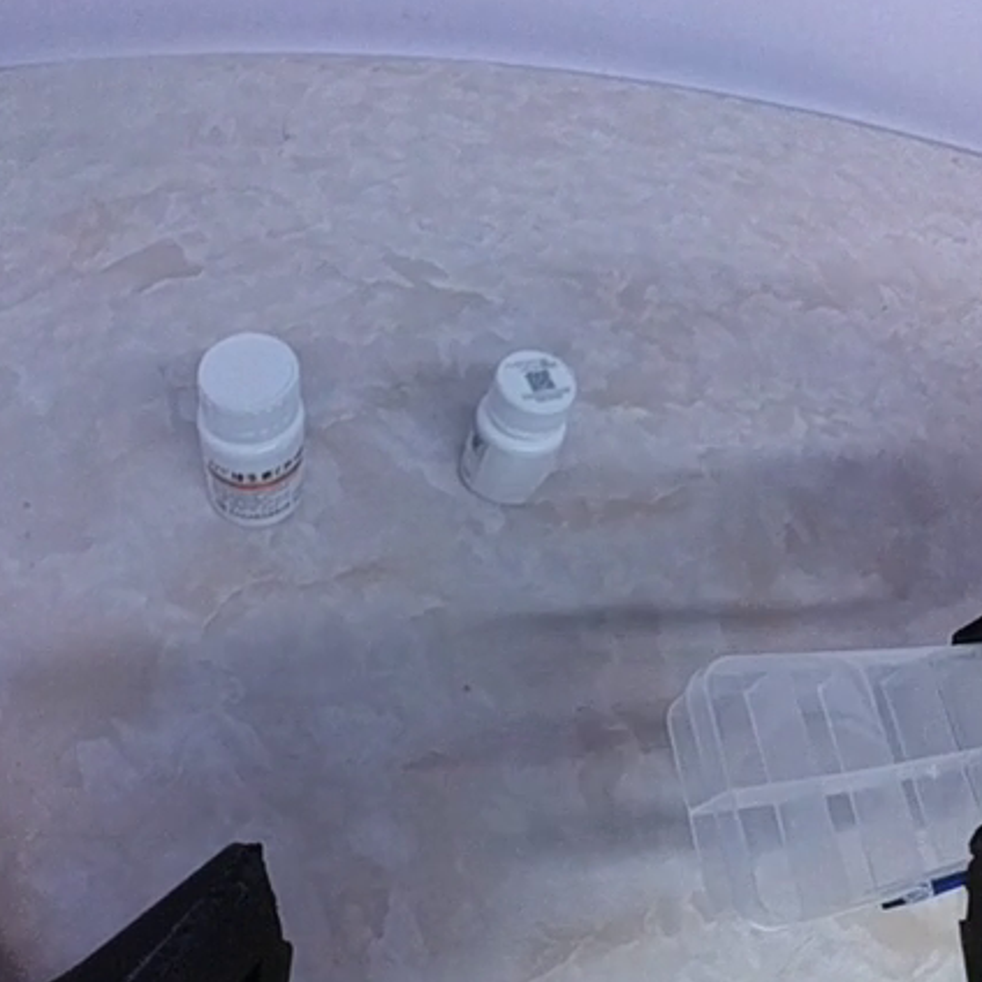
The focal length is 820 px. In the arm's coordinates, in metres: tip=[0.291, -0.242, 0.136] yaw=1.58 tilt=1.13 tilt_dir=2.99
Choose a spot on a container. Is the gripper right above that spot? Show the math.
Container: pixel (844, 774)
Spot straight below the gripper: (469, 957)
Error right in the picture ≈ 0.073 m
Error up in the picture ≈ 0.036 m
Picture right, in the arm's axes = (cos(yaw), sin(yaw)) = (cos(1.58), sin(1.58)) = (-0.009, 1.000)
Picture up, in the arm's axes = (-sin(yaw), cos(yaw)) = (-1.000, -0.009)
Move = error right × picture right + error up × picture up = 0.073 × (-0.009, 1.000) + 0.036 × (-1.000, -0.009) = (-0.037, 0.073) m
Goal = tip + move = (0.291, -0.242) + (-0.037, 0.073) = (0.254, -0.169) m
Length of the move = √((-0.037)² + 0.073²) = 0.082 m
Lined up (within 0.02 m)? 0.082 ≥ 0.02, so no
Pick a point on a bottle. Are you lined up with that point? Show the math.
Bottle: pixel (251, 415)
Spot straight below the gripper: (469, 957)
Error right in the picture ≈ -0.078 m
Error up in the picture ≈ 0.125 m
Picture right, in the arm's axes = (cos(yaw), sin(yaw)) = (cos(1.58), sin(1.58)) = (-0.009, 1.000)
Picture up, in the arm's axes = (-sin(yaw), cos(yaw)) = (-1.000, -0.009)
Move = error right × picture right + error up × picture up = -0.078 × (-0.009, 1.000) + 0.125 × (-1.000, -0.009) = (-0.124, -0.079) m
Goal = tip + move = (0.291, -0.242) + (-0.124, -0.079) = (0.167, -0.321) m
Length of the move = √((-0.124)² + (-0.079)²) = 0.147 m
Lined up (within 0.02 m)? 0.147 ≥ 0.02, so no
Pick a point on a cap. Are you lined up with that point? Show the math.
Cap: pixel (251, 369)
Spot straight below the gripper: (469, 957)
Error right in the picture ≈ -0.081 m
Error up in the picture ≈ 0.139 m
Picture right, in the arm's axes = (cos(yaw), sin(yaw)) = (cos(1.58), sin(1.58)) = (-0.009, 1.000)
Picture up, in the arm's axes = (-sin(yaw), cos(yaw)) = (-1.000, -0.009)
Move = error right × picture right + error up × picture up = -0.081 × (-0.009, 1.000) + 0.139 × (-1.000, -0.009) = (-0.138, -0.082) m
Goal = tip + move = (0.291, -0.242) + (-0.138, -0.082) = (0.153, -0.324) m
Length of the move = √((-0.138)² + (-0.082)²) = 0.161 m
Lined up (within 0.02 m)? 0.161 ≥ 0.02, so no
